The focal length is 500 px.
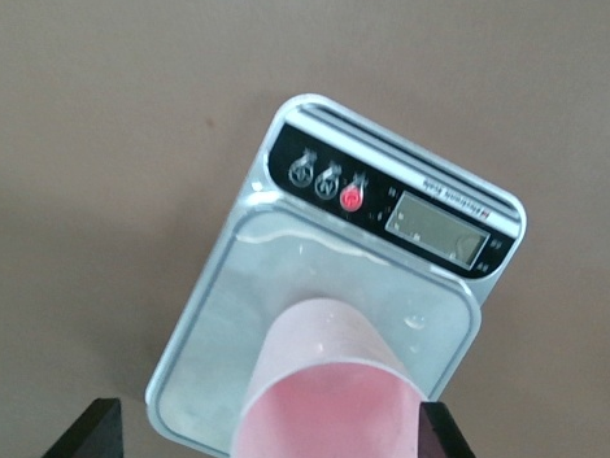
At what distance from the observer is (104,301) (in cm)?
29.2

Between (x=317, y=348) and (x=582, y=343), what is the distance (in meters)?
0.212

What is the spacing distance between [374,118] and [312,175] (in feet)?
0.161

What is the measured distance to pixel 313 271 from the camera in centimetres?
25.6

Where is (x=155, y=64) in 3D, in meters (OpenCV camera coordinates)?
(-0.078, -0.086, 0.259)

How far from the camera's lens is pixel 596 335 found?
1.029 ft

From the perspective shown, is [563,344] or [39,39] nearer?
[39,39]

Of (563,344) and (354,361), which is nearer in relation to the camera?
(354,361)

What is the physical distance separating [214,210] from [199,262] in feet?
0.105

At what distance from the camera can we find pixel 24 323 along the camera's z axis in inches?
11.53

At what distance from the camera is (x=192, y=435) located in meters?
0.279

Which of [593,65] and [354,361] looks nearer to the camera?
[354,361]

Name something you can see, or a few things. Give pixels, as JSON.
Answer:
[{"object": "pink cup", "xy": [326, 432]}]

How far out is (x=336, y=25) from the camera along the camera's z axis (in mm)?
258

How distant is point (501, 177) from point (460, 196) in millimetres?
37

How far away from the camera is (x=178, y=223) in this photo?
282 millimetres

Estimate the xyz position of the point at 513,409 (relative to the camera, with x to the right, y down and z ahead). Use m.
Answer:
(0.135, 0.116, 0.325)

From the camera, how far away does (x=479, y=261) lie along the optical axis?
273 millimetres
